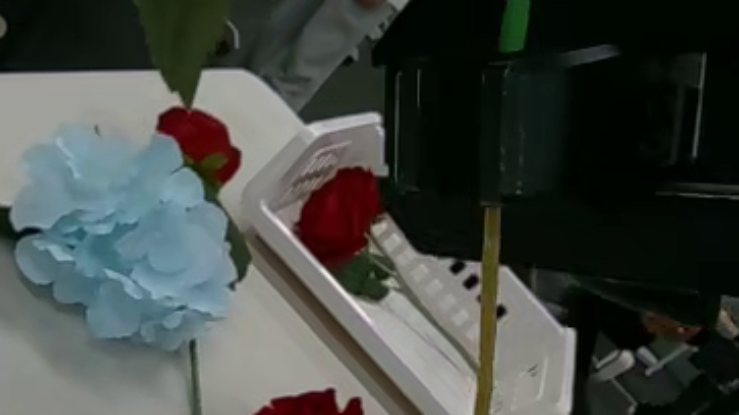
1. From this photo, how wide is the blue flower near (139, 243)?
Somewhere near 13.5 centimetres.
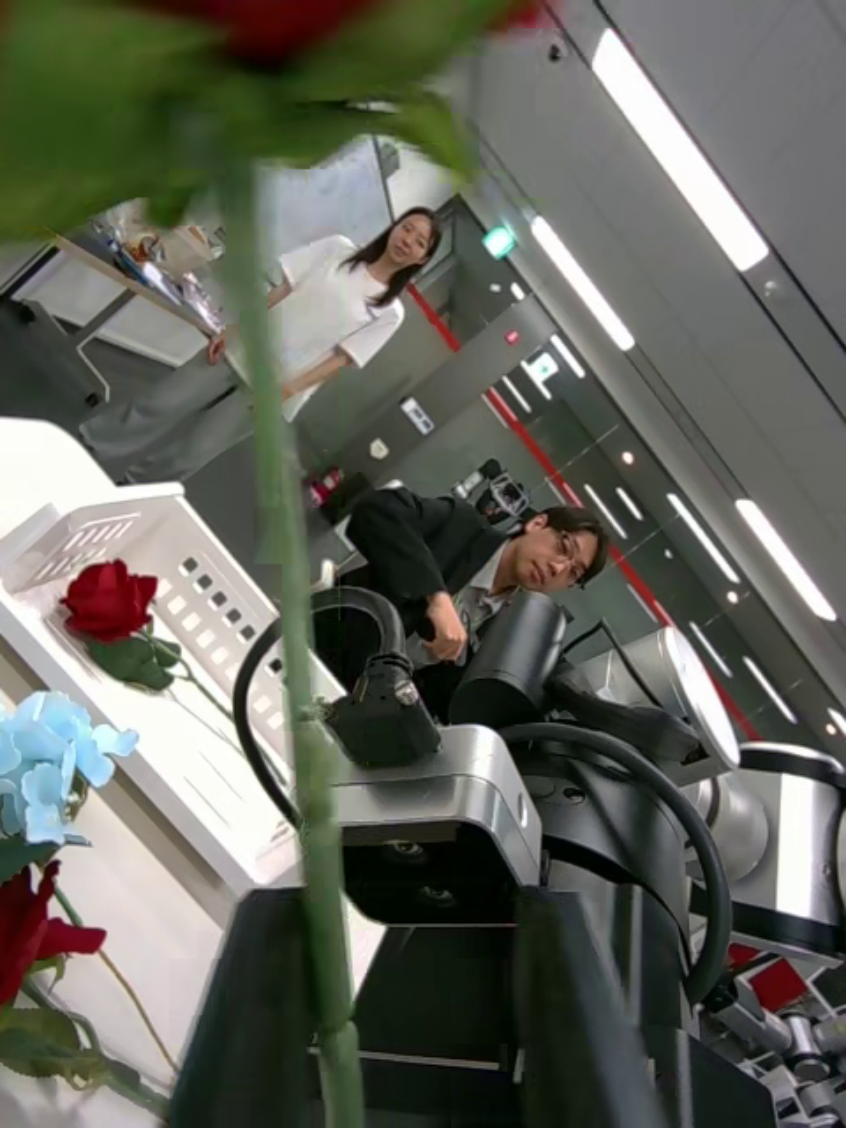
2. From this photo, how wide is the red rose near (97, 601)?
Somewhere near 7.5 centimetres.
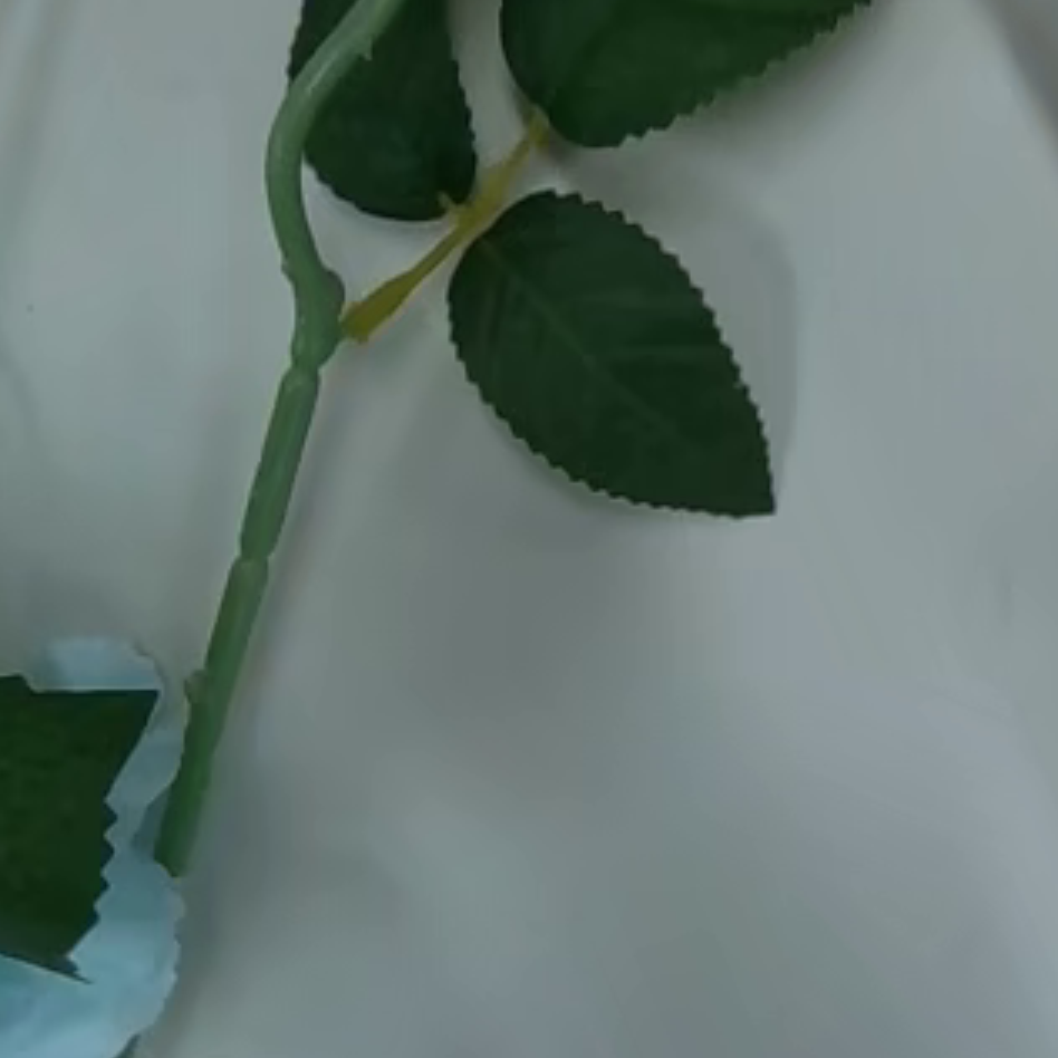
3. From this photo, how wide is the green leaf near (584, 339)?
Somewhere near 3.3 centimetres.
